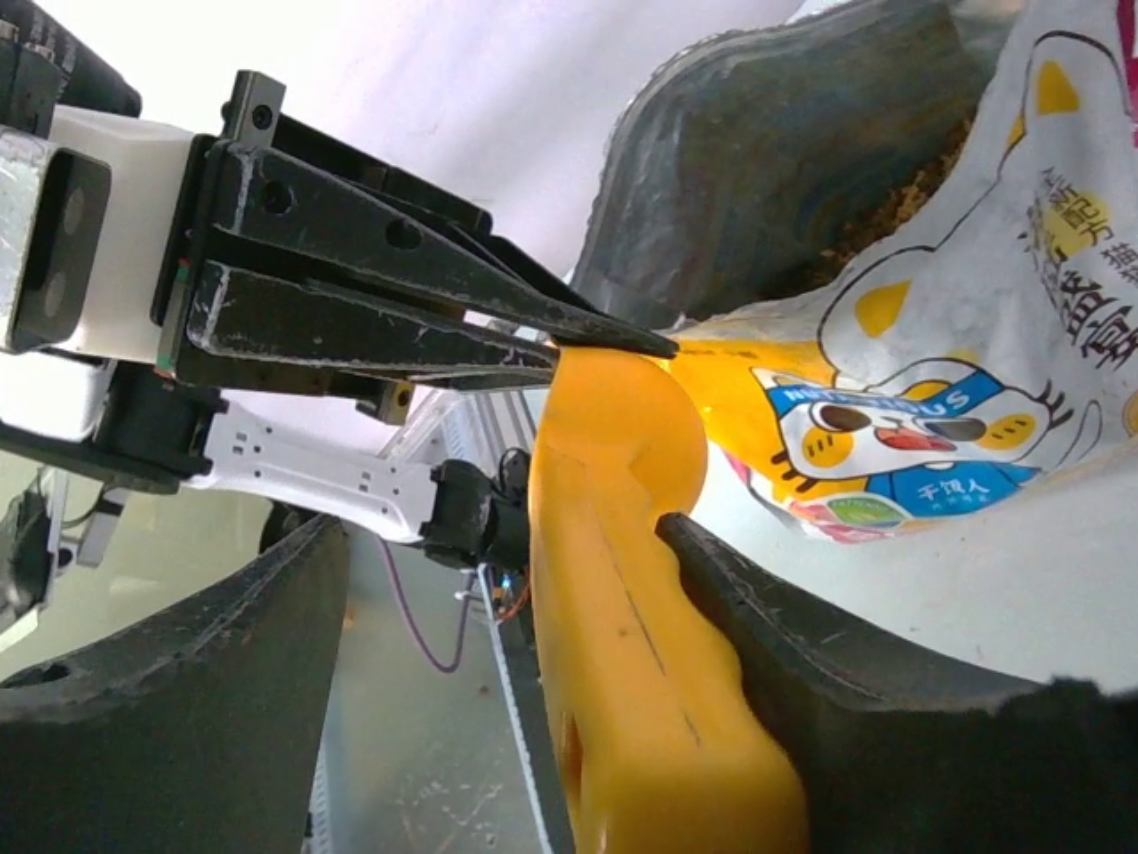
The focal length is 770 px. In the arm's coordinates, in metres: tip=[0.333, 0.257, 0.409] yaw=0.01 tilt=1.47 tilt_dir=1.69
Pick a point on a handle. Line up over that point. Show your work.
Handle: at (633, 607)
Where the gripper would land: (1121, 731)
Gap right in the image: about 0.039 m (measured parallel to the ground, though from here the point appears left of the landing spot)
Gap up in the image: about -0.028 m (measured parallel to the ground, though from here the point appears above the landing spot)
Image right, in the arm's axes = (cos(yaw), sin(yaw)) = (cos(0.01), sin(0.01)) = (1.000, 0.010)
Image up, in the arm's axes = (-sin(yaw), cos(yaw)) = (-0.010, 1.000)
Move = gap right * image right + gap up * image up = 0.039 * (1.000, 0.010) + (-0.028) * (-0.010, 1.000) = (0.039, -0.028) m
New position = tip + move = (0.333, 0.257) + (0.039, -0.028) = (0.372, 0.229) m
Length of the move = sqrt(0.039^2 + (-0.028)^2) = 0.048 m
Lined up already (within 0.02 m)? 0.048 >= 0.02, so no
